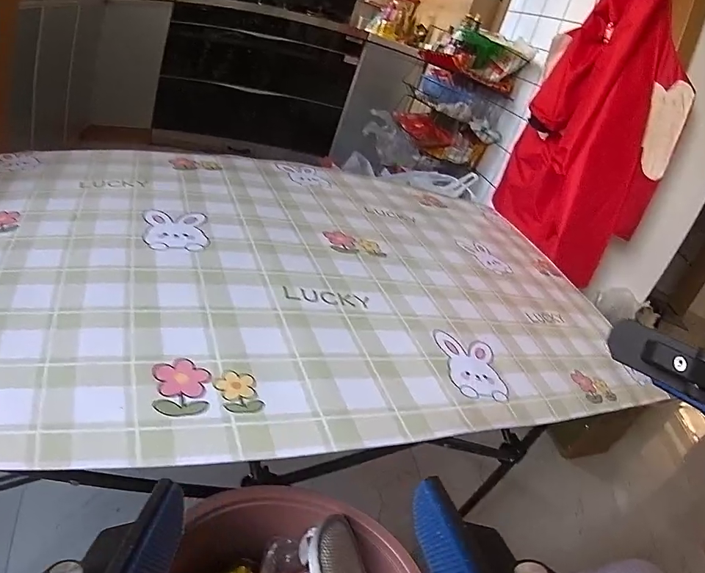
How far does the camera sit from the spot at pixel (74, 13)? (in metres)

1.231

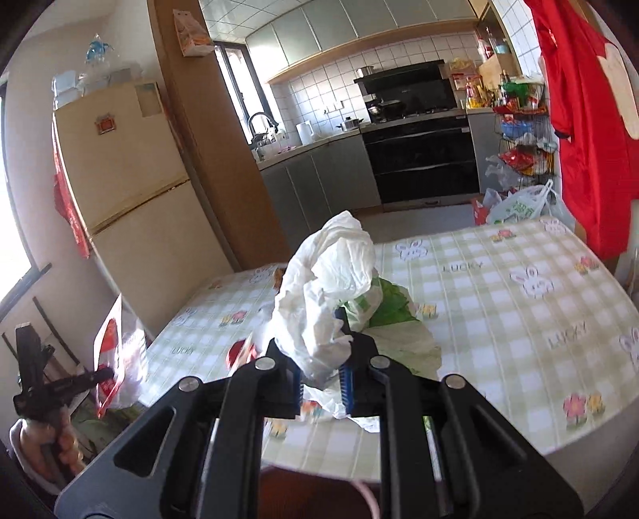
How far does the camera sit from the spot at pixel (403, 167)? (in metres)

1.887

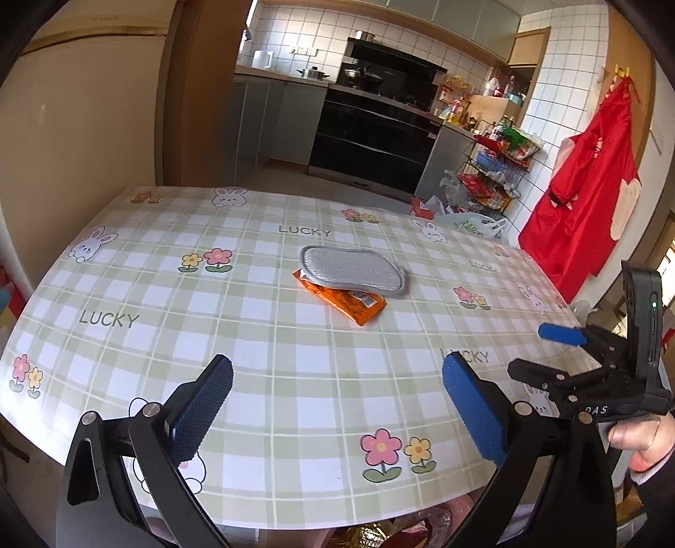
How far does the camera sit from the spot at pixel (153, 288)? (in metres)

0.271

